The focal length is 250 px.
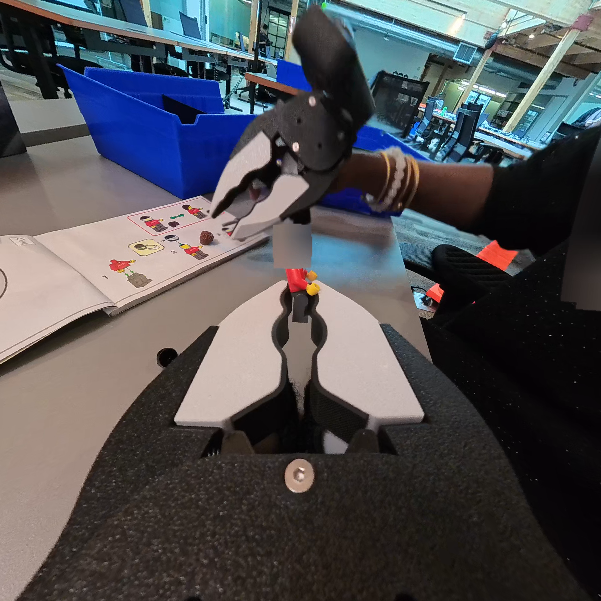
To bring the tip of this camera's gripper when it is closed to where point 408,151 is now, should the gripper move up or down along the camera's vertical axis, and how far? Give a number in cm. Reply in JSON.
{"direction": "up", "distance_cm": 27.6}

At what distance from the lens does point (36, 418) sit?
136 mm

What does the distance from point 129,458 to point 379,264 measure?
0.335 m

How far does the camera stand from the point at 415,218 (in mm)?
2631

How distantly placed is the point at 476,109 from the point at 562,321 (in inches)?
157.72

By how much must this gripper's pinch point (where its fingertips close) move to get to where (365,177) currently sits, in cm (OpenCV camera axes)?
(7.3, -12.9, 13.8)

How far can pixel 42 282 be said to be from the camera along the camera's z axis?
0.193 m

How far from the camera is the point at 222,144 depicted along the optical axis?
34.4 centimetres

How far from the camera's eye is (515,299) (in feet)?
0.815

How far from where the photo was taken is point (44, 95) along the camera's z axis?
1781mm

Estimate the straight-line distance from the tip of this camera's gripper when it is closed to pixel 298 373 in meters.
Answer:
0.081

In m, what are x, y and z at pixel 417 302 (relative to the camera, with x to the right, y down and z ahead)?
(0.707, 0.014, 1.520)

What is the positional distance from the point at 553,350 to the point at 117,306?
35.0 centimetres

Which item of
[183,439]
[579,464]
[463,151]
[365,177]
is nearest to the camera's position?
[183,439]

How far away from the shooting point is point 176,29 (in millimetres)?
4367

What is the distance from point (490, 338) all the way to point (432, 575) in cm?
27.8

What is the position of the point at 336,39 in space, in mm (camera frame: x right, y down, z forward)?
(21, -151, 145)

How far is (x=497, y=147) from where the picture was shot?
3.012 m

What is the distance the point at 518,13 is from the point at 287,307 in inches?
338.28

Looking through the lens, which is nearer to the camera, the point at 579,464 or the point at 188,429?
the point at 188,429

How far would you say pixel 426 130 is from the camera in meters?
4.829

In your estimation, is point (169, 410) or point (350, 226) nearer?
point (169, 410)

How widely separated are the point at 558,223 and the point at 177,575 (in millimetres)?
413

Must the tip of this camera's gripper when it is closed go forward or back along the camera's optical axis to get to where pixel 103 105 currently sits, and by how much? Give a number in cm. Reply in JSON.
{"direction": "forward", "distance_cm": 17.8}

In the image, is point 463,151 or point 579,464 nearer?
point 579,464

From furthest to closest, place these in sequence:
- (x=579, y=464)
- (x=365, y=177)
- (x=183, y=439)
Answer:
(x=365, y=177)
(x=579, y=464)
(x=183, y=439)

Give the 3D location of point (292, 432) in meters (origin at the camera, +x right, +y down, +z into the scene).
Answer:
(-0.005, 0.084, 0.161)
